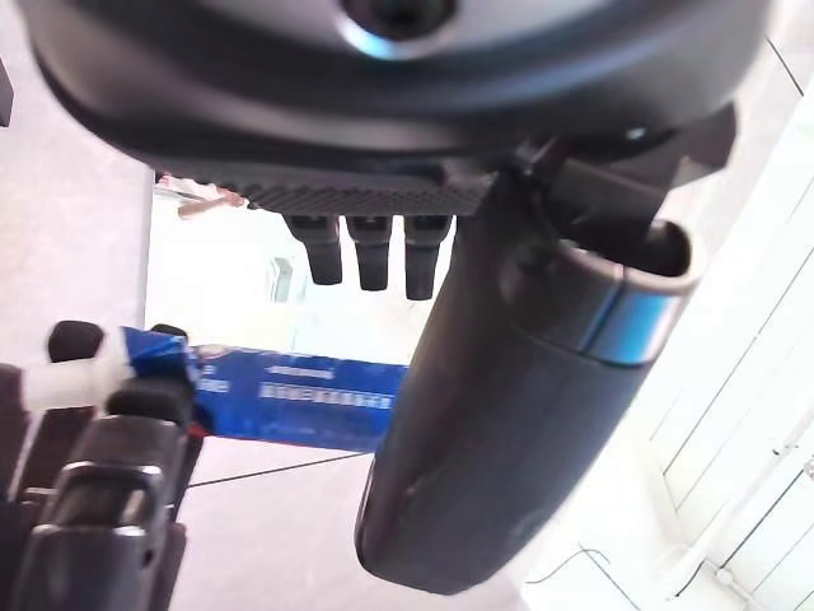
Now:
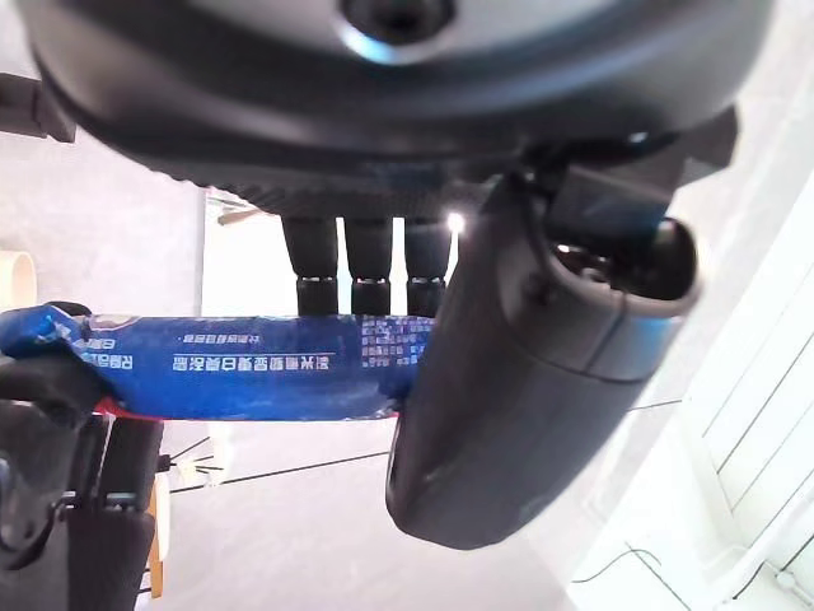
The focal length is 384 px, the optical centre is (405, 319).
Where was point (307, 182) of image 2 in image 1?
on the gripper
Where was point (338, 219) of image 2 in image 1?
on the gripper
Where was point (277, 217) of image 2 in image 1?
moved
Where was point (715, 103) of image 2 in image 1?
on the gripper
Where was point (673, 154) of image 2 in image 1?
on the gripper
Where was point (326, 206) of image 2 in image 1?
on the gripper
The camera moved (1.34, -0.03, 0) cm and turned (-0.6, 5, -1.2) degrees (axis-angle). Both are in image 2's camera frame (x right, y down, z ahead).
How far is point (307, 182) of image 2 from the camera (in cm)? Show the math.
In image 1: it moves with the camera, so can't triangulate
Estimated depth ≈ 5.5 cm
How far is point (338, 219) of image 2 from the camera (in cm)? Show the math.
In image 1: it moves with the camera, so can't triangulate
Estimated depth ≈ 6.0 cm
